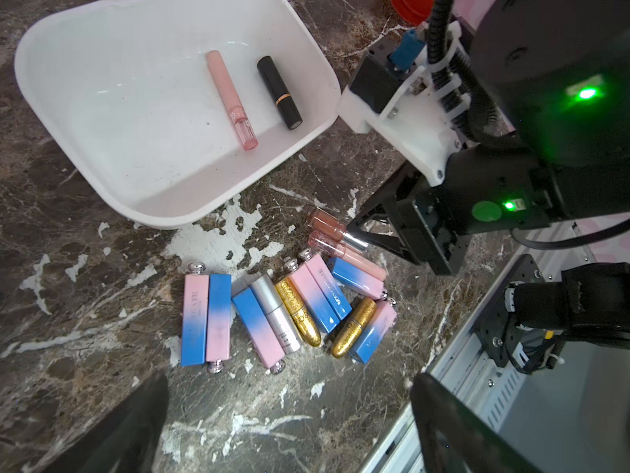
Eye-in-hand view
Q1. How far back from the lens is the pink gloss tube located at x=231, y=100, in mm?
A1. ~271 mm.

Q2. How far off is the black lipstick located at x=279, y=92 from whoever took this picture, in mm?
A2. ~299 mm.

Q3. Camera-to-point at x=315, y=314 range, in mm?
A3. ~272 mm.

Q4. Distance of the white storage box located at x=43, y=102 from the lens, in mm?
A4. ~161 mm.

